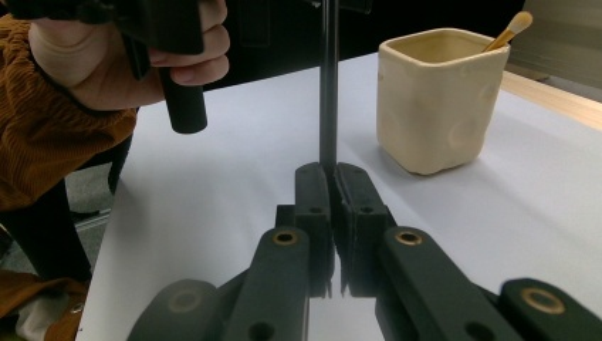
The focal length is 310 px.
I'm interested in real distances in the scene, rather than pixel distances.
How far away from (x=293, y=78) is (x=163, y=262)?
38.6 centimetres

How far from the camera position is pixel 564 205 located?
243 millimetres

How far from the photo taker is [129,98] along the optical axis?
0.223 metres

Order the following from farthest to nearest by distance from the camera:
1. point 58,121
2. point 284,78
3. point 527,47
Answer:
point 527,47 → point 284,78 → point 58,121

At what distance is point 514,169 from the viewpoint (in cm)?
28.3

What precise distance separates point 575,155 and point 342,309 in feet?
0.880

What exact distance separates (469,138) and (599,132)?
16.0cm

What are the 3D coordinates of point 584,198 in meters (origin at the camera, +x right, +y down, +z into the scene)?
(0.229, 0.022, 0.246)

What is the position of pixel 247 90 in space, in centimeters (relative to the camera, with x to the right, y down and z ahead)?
(-8.8, -13.7, 52.3)

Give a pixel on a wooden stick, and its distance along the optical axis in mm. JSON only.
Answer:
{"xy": [506, 33], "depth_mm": 231}

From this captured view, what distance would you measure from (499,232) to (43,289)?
39.2 centimetres

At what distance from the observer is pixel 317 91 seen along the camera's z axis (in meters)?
0.481

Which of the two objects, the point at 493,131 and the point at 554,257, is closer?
the point at 554,257

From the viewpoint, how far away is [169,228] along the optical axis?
0.927 ft

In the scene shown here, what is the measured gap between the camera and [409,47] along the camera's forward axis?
0.948 feet

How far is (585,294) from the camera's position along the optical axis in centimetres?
18.8

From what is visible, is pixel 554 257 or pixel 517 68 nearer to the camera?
pixel 554 257

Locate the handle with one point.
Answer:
(327,107)

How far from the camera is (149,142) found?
1.376 feet
